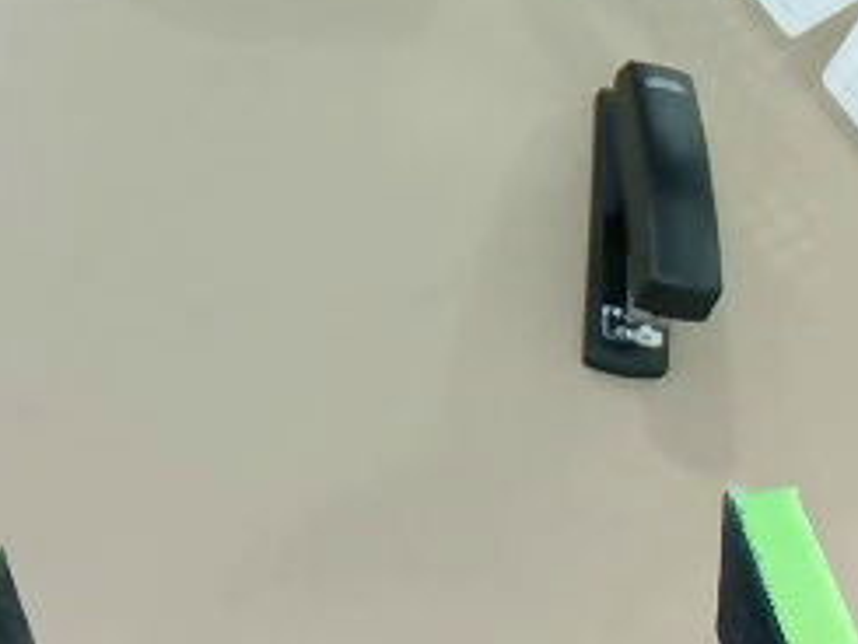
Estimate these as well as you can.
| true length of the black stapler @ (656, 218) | 12 cm. |
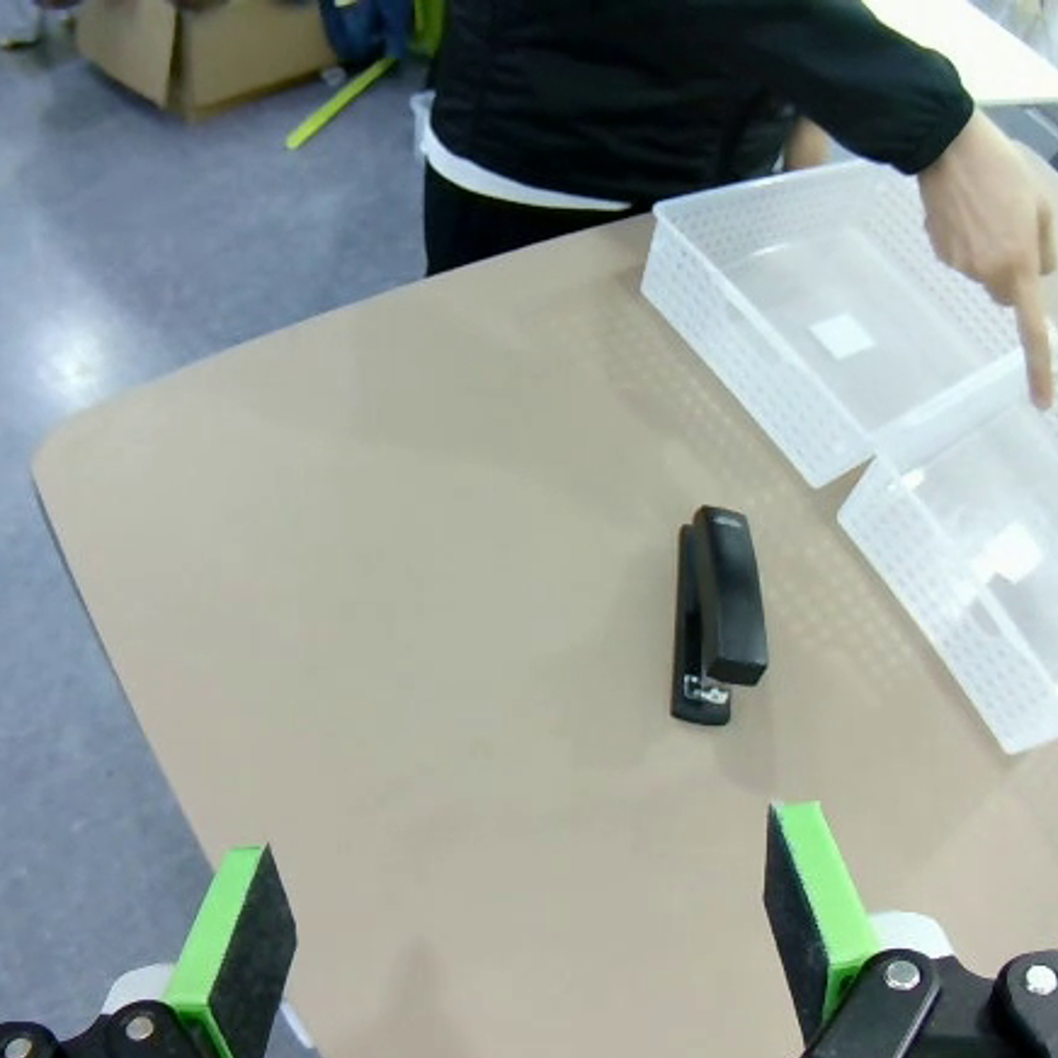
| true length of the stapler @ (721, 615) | 12 cm. |
